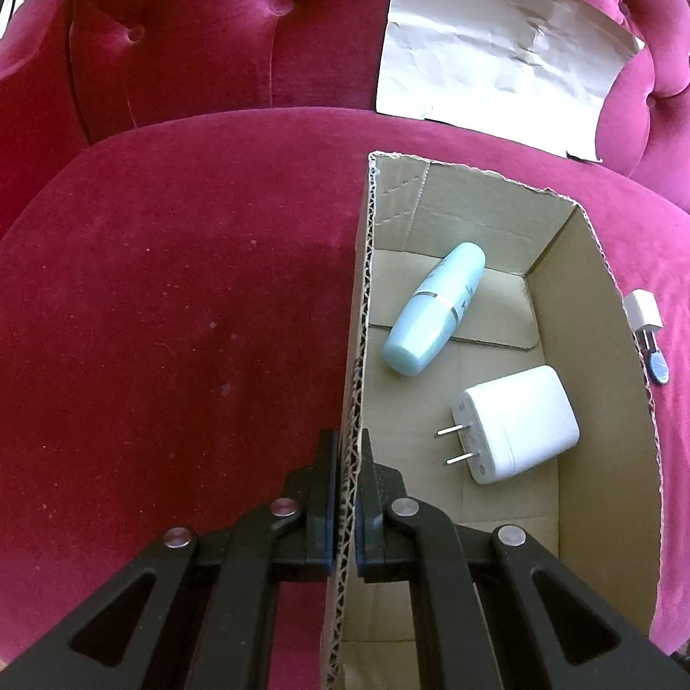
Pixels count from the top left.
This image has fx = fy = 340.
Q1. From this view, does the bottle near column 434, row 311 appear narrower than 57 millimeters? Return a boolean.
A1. true

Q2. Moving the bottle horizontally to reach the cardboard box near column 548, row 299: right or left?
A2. right

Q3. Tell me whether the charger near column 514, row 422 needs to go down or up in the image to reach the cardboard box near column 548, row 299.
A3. up

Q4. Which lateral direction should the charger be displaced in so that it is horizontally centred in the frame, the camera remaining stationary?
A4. left

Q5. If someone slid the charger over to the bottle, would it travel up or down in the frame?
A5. up

